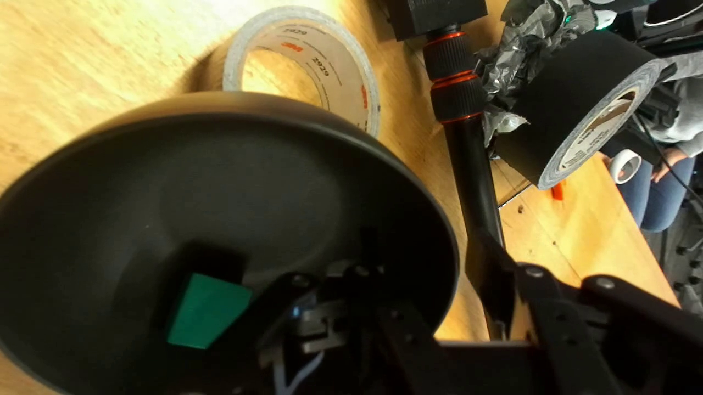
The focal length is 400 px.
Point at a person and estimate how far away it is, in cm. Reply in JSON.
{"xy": [658, 189], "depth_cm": 139.8}
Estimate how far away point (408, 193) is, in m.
0.151
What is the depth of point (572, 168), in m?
0.369
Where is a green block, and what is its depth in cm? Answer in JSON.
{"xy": [208, 312], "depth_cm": 19.7}
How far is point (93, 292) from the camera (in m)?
0.177
